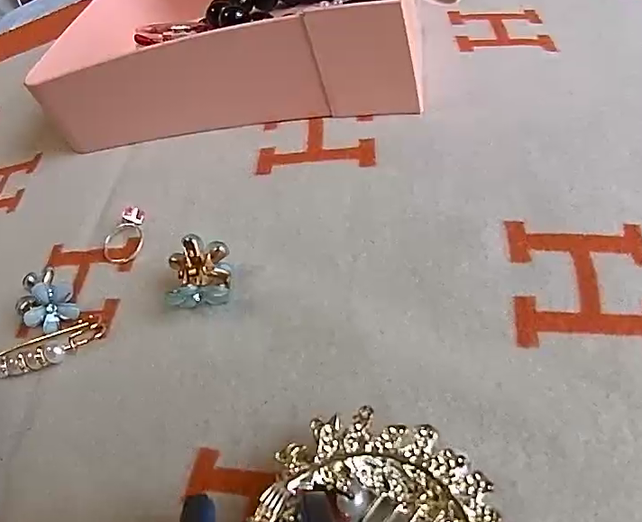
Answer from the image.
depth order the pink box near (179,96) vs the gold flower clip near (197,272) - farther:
The pink box
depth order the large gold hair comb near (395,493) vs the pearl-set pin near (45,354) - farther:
The pearl-set pin
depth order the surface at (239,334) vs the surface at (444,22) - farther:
The surface at (444,22)
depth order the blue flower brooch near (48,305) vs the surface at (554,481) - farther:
The blue flower brooch near (48,305)
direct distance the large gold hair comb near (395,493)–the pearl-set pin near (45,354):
12.6 cm
